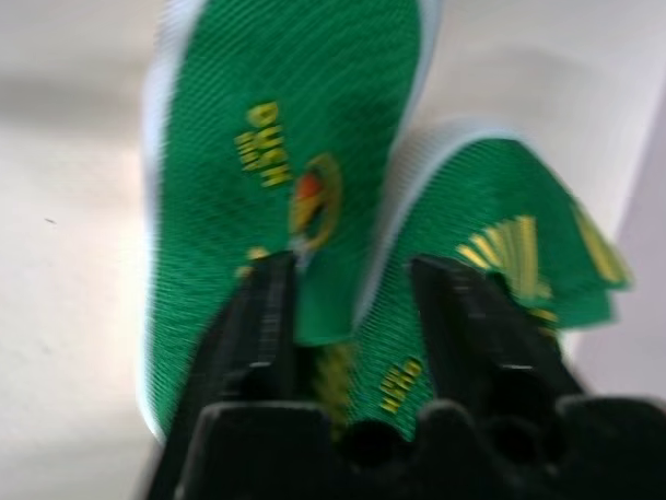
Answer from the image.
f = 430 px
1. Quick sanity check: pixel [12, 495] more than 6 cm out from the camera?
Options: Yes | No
Yes
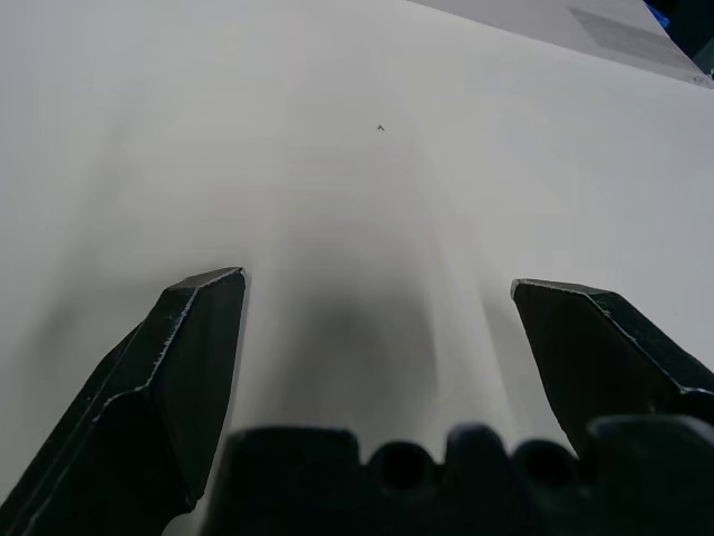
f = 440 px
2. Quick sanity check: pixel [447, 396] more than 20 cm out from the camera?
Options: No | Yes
No
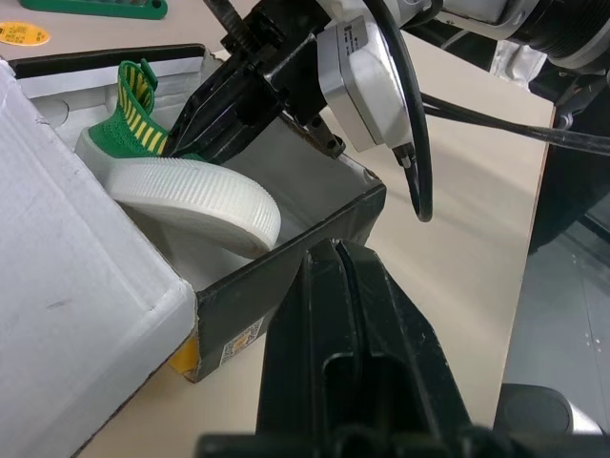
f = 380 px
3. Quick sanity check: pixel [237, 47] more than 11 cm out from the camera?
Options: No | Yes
Yes
